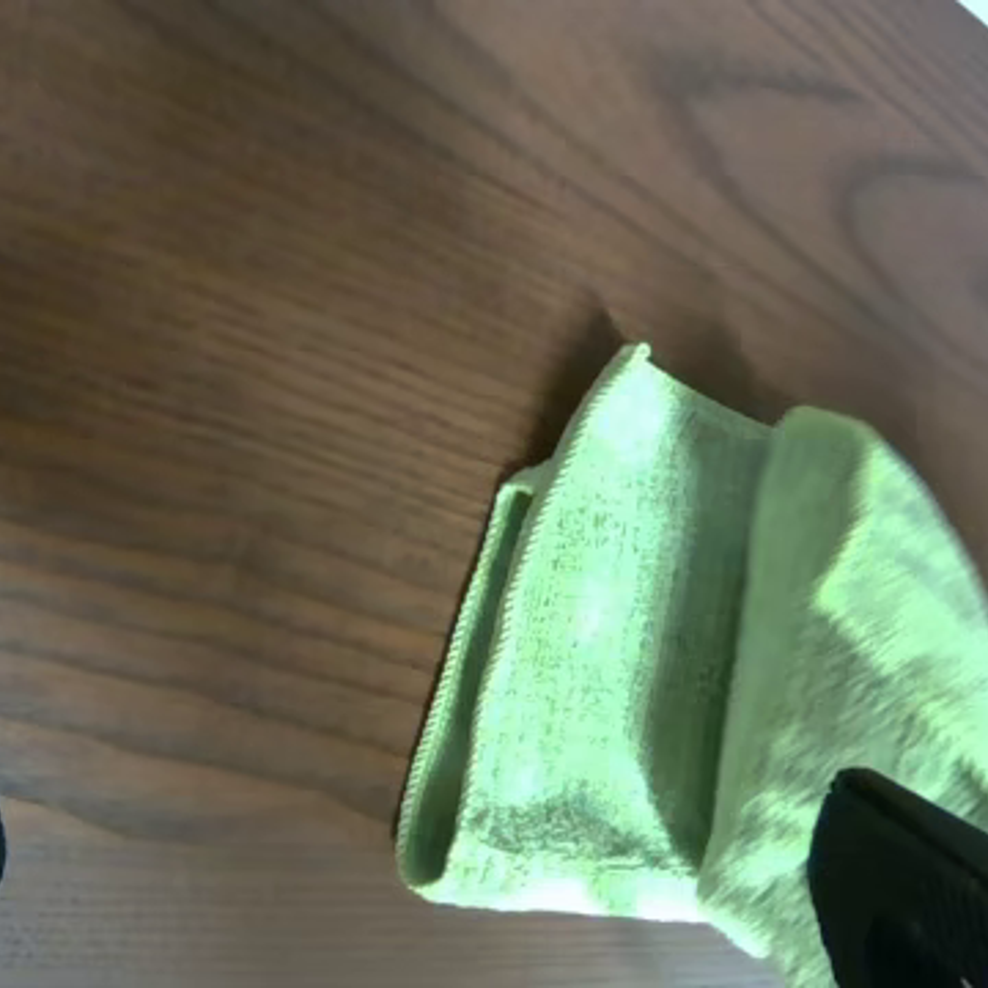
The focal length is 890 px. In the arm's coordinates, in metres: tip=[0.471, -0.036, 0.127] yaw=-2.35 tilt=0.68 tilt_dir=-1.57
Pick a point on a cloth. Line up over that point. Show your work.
Cloth: pixel (654, 649)
Going straight down, the gripper lands at: (112, 634)
Error right in the image ≈ 0.170 m
Error up in the image ≈ -0.015 m
Image right, in the arm's axes = (cos(yaw), sin(yaw)) = (cos(-2.35), sin(-2.35)) = (-0.703, -0.711)
Image up, in the arm's axes = (-sin(yaw), cos(yaw)) = (0.711, -0.703)
Move = error right * image right + error up * image up = 0.170 * (-0.703, -0.711) + (-0.015) * (0.711, -0.703) = (-0.130, -0.110) m
Target = tip + move = (0.471, -0.036) + (-0.130, -0.110) = (0.341, -0.146) m
Distance to move = sqrt((-0.130)^2 + (-0.110)^2) = 0.170 m
Already lined up (within 0.02 m)? 0.170 >= 0.02, so no
